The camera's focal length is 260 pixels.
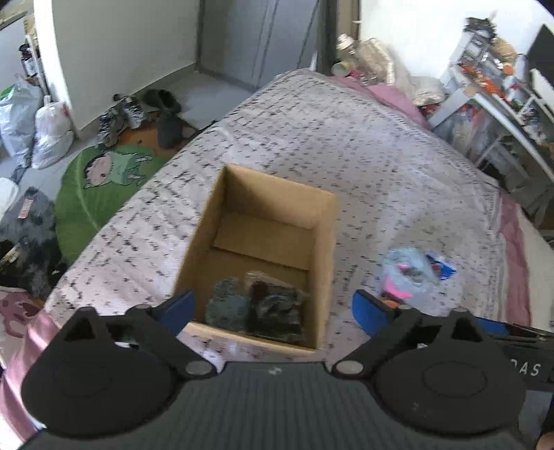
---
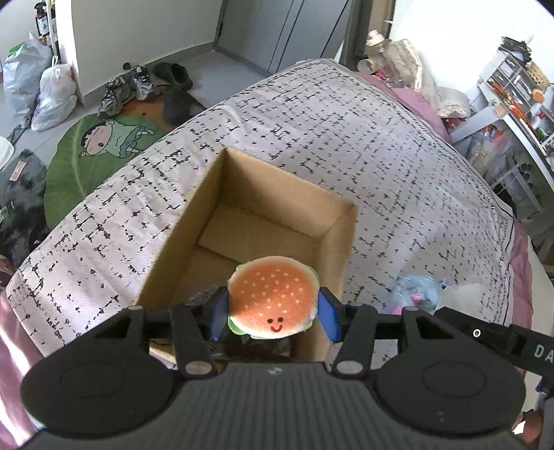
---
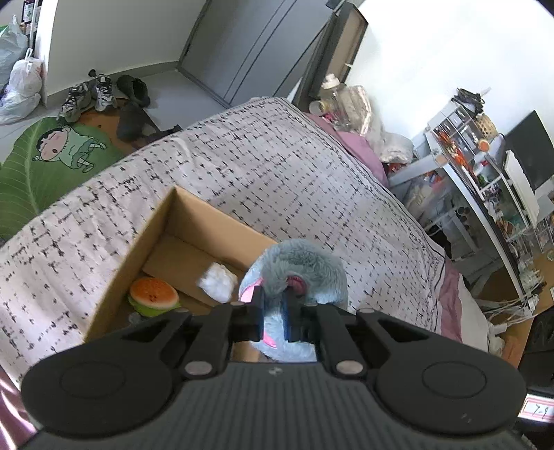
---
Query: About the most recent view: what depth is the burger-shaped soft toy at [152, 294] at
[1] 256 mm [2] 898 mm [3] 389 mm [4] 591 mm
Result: [1]
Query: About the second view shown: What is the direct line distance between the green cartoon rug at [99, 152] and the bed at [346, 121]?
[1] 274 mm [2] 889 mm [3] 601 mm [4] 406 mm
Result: [2]
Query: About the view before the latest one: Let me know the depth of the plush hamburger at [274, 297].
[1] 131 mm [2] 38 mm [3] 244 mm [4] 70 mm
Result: [1]
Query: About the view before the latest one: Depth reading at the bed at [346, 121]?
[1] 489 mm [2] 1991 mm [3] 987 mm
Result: [1]
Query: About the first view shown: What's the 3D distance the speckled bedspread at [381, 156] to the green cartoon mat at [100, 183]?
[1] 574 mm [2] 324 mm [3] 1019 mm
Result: [3]
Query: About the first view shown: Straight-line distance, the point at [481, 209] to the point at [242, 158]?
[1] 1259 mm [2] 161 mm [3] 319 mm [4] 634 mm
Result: [4]
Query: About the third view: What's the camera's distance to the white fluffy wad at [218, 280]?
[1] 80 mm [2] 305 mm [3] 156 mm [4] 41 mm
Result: [2]
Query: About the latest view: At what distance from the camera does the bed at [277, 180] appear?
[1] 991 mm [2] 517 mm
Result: [2]
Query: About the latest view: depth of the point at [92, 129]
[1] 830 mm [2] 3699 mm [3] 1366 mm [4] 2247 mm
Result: [1]
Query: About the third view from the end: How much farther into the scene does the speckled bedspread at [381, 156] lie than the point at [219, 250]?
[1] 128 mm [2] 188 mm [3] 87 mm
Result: [2]
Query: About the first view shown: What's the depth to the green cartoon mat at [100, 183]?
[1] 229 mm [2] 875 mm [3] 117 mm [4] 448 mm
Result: [2]
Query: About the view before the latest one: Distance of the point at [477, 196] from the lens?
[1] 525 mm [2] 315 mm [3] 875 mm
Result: [1]
